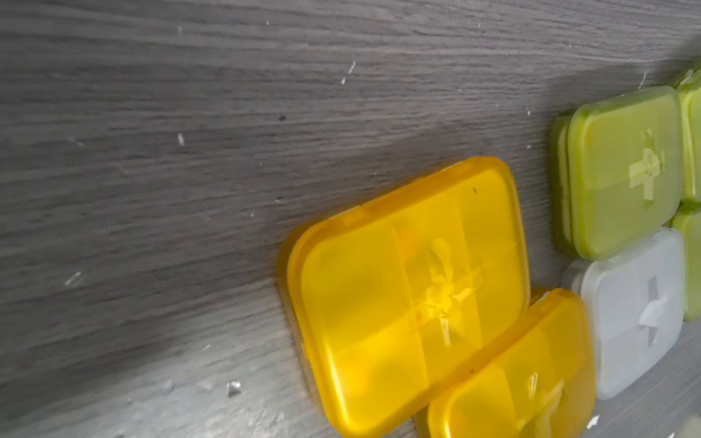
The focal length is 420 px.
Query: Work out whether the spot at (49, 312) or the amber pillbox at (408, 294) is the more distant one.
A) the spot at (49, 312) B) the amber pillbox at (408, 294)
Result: B
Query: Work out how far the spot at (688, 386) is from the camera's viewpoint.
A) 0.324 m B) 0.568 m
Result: A
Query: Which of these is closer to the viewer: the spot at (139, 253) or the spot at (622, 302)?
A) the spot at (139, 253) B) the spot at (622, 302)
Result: A
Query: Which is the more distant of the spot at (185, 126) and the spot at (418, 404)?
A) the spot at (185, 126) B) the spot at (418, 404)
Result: B
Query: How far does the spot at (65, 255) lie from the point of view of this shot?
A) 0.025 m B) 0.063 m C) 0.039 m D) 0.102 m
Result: D
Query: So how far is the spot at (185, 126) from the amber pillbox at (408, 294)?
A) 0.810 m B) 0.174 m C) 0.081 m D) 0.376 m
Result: C
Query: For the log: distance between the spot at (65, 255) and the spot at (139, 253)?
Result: 0.016 m.
